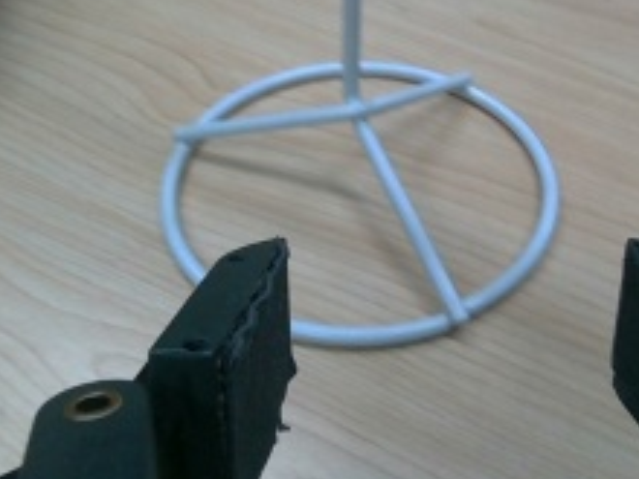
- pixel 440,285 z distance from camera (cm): 18.1
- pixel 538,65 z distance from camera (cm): 26.7
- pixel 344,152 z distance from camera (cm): 23.5
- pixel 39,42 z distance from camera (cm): 29.4
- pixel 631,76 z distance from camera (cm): 25.9
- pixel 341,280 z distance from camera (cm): 19.7
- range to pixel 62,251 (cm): 21.2
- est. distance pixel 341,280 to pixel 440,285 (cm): 3.2
